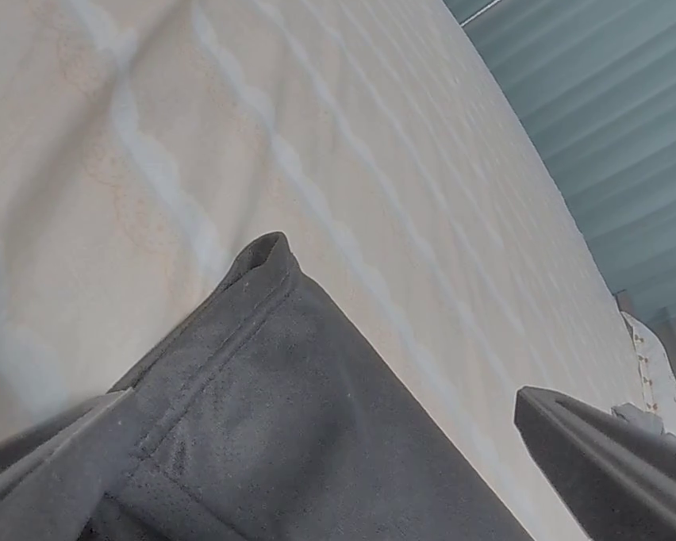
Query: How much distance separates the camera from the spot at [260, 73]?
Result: 206 millimetres
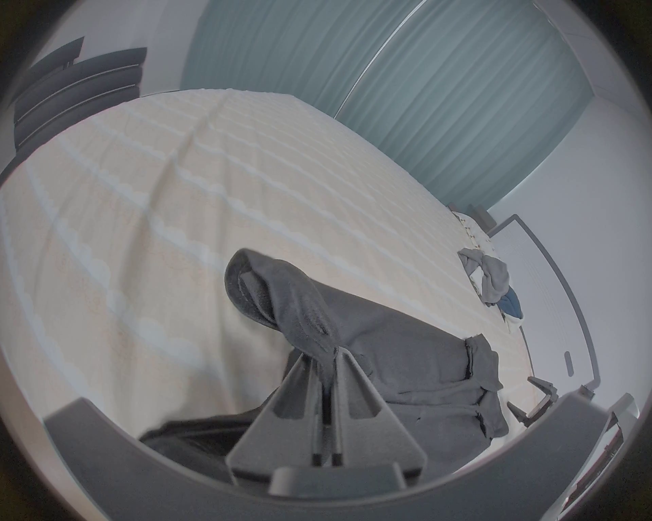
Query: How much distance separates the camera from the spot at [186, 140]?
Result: 189 millimetres
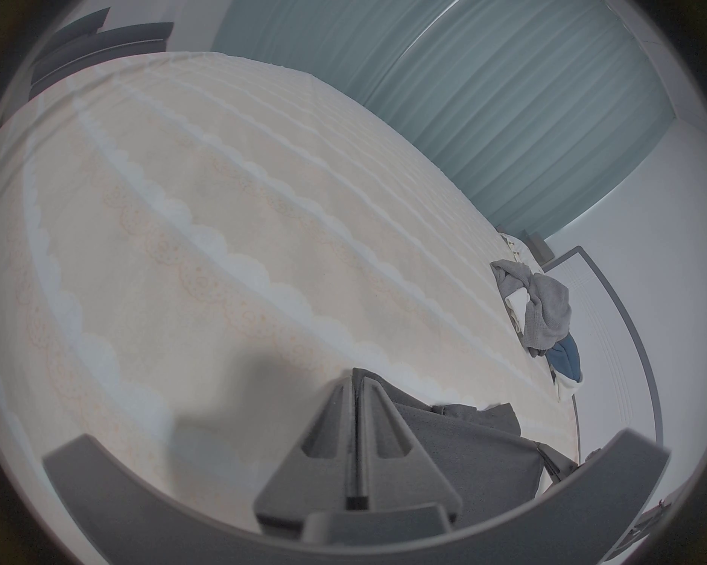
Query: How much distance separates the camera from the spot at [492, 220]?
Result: 1293 millimetres
